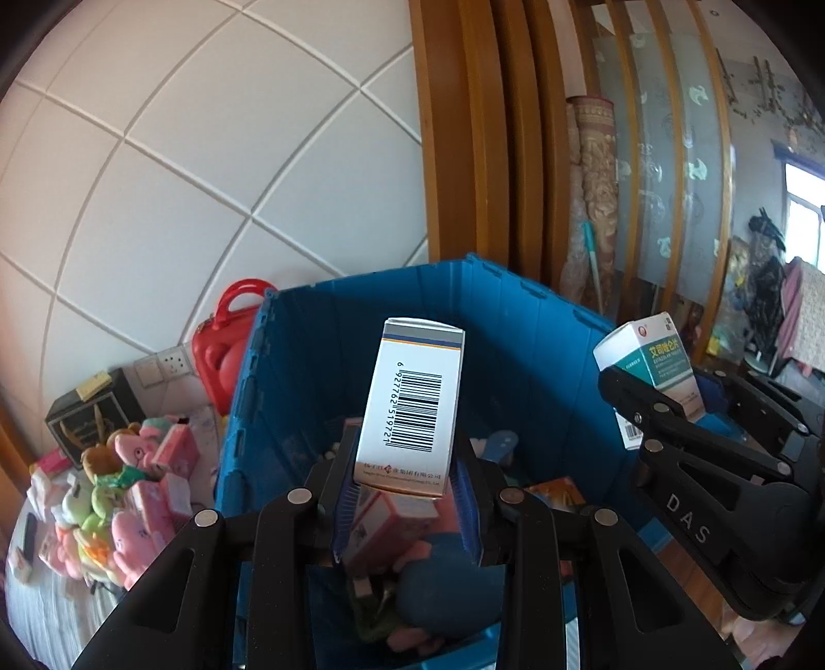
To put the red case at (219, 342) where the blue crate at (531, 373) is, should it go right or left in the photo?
Right.

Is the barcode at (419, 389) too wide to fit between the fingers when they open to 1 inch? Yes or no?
No.

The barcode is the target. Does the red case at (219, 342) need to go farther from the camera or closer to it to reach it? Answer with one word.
Closer.

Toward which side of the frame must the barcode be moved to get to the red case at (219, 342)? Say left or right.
Left.

